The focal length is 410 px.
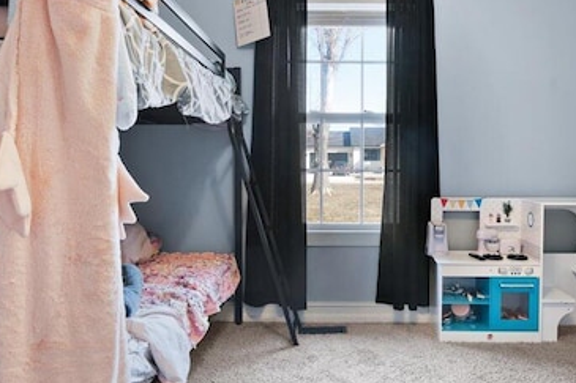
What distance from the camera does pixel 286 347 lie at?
246 cm

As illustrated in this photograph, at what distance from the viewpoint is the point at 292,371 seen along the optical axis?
2.18 m

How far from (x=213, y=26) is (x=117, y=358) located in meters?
2.36

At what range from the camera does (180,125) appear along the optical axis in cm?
277

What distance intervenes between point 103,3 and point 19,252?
0.50 meters

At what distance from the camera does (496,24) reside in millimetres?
2595

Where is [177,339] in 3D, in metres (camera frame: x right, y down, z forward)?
(-0.40, 0.54, 1.62)

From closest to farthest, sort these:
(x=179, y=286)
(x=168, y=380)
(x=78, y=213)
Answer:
(x=78, y=213)
(x=168, y=380)
(x=179, y=286)

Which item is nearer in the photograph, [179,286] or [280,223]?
[179,286]

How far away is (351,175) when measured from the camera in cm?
282

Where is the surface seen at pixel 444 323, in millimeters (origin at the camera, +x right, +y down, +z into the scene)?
(960, 798, 2462)

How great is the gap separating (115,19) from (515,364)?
2374mm

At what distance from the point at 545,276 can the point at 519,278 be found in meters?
0.40

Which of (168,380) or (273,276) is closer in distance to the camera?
(168,380)

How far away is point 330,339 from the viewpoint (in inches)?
99.9

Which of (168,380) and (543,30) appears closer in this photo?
(168,380)

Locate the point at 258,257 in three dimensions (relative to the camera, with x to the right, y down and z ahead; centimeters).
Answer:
(-18, 42, 276)

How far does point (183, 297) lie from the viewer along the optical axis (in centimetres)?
190

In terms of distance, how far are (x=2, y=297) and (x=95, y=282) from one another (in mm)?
144

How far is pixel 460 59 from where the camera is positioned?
2.64m

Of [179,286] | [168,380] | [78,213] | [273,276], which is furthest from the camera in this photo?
[273,276]

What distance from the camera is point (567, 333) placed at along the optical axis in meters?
2.49

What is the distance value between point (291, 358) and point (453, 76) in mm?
2038
